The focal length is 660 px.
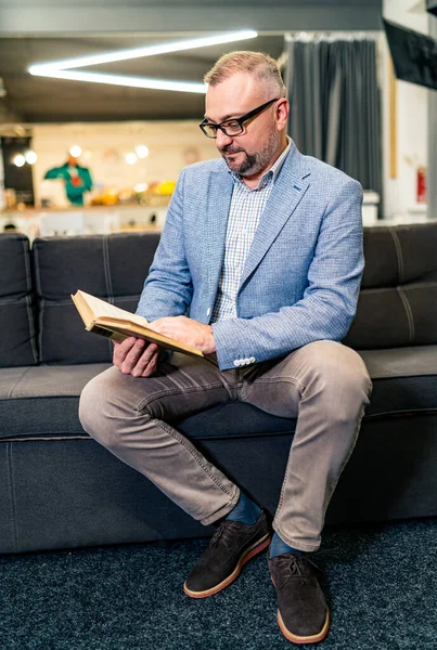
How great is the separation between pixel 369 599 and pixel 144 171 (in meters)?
12.4

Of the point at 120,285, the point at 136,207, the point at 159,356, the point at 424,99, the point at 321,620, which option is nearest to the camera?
the point at 321,620

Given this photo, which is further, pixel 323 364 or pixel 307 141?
pixel 307 141

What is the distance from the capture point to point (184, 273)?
1.76 metres

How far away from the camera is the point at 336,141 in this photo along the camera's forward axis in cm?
523

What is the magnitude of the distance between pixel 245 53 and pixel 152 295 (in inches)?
24.9

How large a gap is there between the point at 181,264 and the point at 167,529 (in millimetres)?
685

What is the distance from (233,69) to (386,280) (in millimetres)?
978

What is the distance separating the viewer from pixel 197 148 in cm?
1296

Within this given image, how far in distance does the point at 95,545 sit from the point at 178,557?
22cm

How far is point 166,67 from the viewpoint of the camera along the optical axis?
792 centimetres

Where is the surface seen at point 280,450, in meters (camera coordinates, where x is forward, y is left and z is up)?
(1.68, -0.16, -0.32)

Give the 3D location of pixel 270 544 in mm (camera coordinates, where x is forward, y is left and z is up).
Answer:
(1532, -120, -508)

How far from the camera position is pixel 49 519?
167 centimetres

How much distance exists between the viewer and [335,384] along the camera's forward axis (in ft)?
4.44

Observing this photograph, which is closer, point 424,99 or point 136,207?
point 424,99

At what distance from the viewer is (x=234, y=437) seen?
166 cm

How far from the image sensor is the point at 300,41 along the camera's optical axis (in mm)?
5242

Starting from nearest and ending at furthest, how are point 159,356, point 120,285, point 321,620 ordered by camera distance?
point 321,620, point 159,356, point 120,285

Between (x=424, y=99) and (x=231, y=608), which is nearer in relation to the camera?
(x=231, y=608)

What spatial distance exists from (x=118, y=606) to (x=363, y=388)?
0.71 meters

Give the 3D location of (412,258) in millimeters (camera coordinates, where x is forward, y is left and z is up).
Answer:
(2242, -657, 226)

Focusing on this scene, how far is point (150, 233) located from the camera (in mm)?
2188
